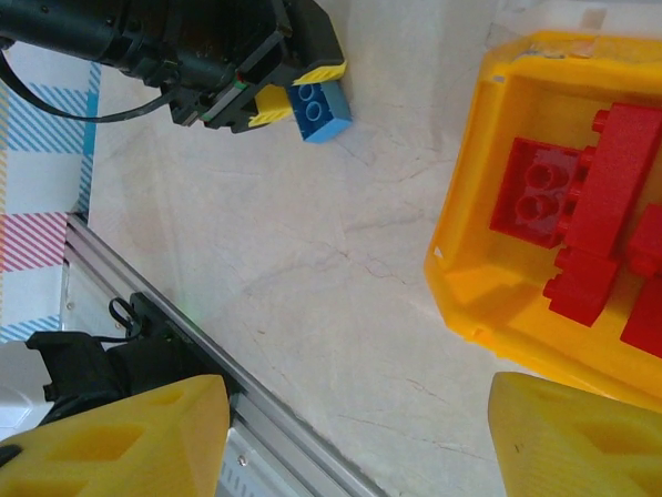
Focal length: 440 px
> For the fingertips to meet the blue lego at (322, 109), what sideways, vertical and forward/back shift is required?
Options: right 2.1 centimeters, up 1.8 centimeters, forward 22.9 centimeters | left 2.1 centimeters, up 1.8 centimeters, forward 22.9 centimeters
left 2.1 centimeters, up 1.8 centimeters, forward 22.9 centimeters
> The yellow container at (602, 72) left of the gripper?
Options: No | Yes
No
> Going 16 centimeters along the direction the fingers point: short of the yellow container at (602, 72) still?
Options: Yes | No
No
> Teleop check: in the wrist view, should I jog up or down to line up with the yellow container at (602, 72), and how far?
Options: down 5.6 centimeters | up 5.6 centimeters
up 5.6 centimeters
